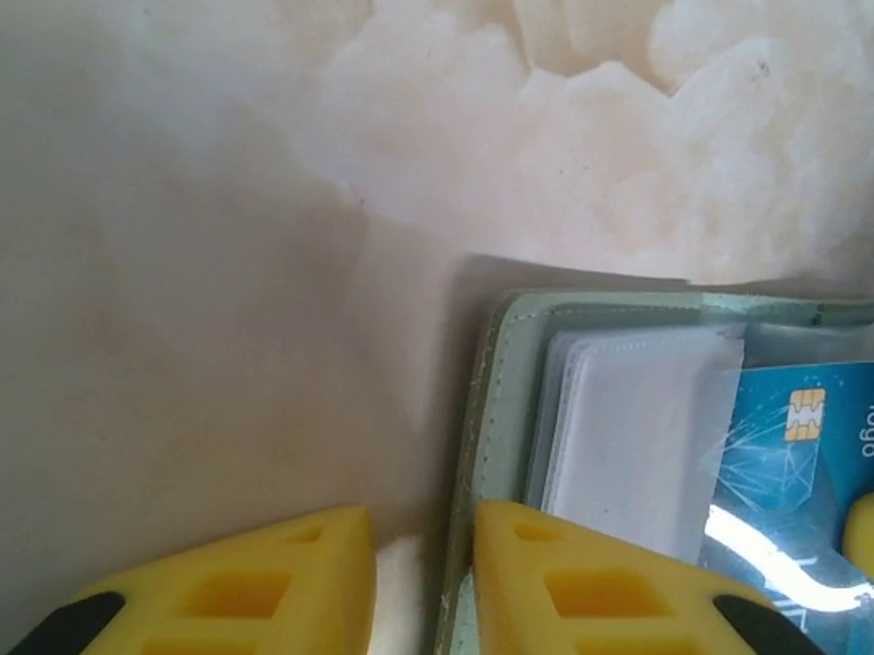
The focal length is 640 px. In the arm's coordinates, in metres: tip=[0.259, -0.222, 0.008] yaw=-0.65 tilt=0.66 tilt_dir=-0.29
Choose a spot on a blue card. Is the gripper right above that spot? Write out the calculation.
Blue card: pixel (814, 438)
Going straight down, the gripper lands at: (405, 517)
Offset right in the image ≈ 0.087 m
Offset up in the image ≈ -0.003 m
Image right, in the arm's axes = (cos(yaw), sin(yaw)) = (cos(-0.65), sin(-0.65)) = (0.796, -0.605)
Image up, in the arm's axes = (-sin(yaw), cos(yaw)) = (0.605, 0.796)
Move = offset right * image right + offset up * image up = 0.087 * (0.796, -0.605) + (-0.003) * (0.605, 0.796) = (0.067, -0.055) m
Target = tip + move = (0.259, -0.222) + (0.067, -0.055) = (0.326, -0.277) m
Distance to move = sqrt(0.067^2 + (-0.055)^2) = 0.087 m
Lined up (within 0.02 m)? 0.087 >= 0.02, so no
